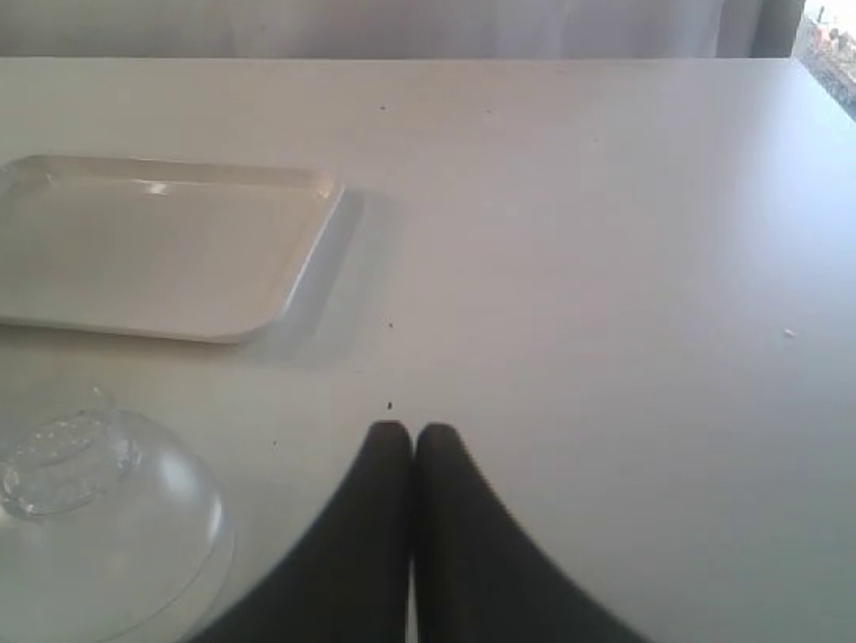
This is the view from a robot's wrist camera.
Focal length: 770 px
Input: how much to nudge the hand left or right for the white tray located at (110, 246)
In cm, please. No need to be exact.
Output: 17 cm left
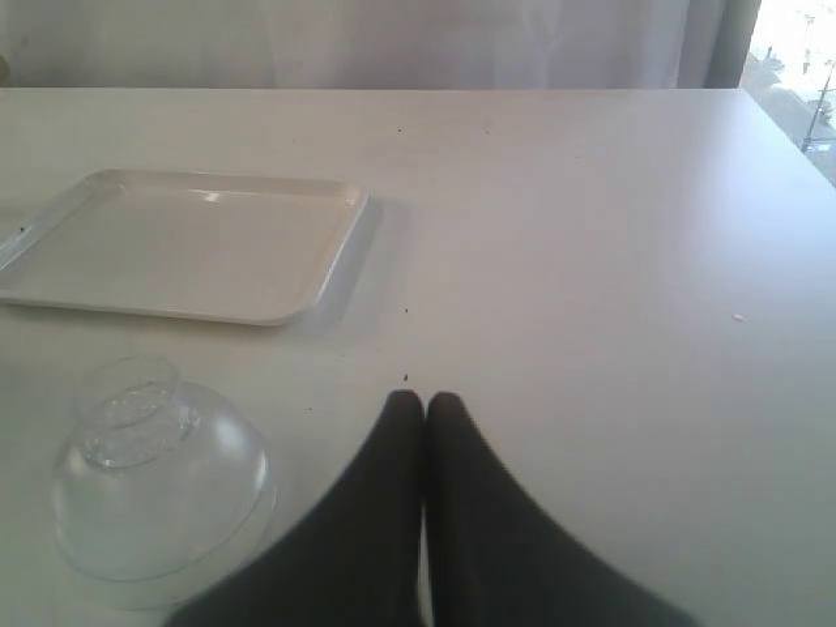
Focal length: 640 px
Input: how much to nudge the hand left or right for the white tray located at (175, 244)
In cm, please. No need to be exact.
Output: 17 cm left
